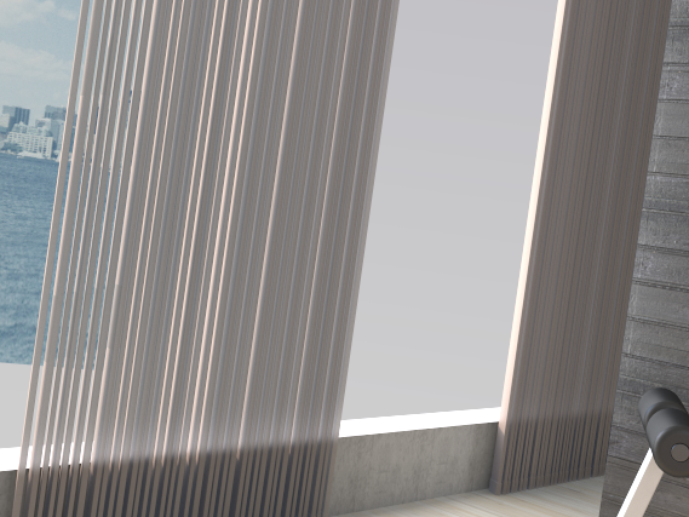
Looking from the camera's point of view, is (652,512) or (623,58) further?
(623,58)

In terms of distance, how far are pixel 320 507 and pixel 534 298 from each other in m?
1.25

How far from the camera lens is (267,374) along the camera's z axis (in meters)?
3.13

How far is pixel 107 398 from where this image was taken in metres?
2.73

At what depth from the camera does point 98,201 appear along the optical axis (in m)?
2.63

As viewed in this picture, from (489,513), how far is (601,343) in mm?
1045

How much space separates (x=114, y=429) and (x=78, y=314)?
33 cm

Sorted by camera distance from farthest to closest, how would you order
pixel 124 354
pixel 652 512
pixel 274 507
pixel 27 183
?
pixel 27 183, pixel 652 512, pixel 274 507, pixel 124 354

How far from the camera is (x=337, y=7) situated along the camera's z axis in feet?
10.2

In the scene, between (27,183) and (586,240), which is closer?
(586,240)

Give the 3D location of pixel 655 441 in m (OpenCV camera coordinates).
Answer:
(0.48, 0.28, 1.66)

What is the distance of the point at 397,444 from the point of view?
3.73 metres

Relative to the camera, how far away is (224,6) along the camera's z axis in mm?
2885

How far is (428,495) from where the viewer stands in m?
3.90

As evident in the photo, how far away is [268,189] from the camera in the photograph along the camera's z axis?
303 centimetres

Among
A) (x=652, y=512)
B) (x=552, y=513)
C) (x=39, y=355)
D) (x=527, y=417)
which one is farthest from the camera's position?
(x=527, y=417)

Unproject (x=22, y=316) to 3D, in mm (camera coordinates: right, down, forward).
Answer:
(-9301, 1669, 31357)

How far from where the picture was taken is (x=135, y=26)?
263cm

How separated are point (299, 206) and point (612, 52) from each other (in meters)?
1.80

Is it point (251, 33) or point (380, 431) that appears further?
point (380, 431)

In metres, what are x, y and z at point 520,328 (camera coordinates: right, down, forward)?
(0.66, 0.26, 4.05)

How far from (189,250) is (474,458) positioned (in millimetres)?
1707

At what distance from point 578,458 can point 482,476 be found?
0.57 meters
